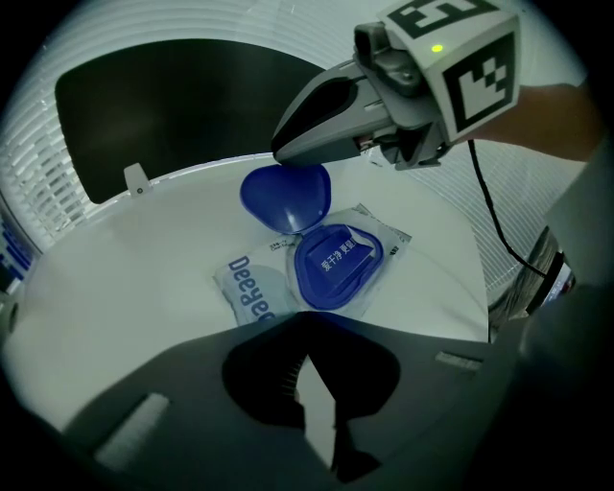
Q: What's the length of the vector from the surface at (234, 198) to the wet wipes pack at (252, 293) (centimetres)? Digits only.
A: 15.2
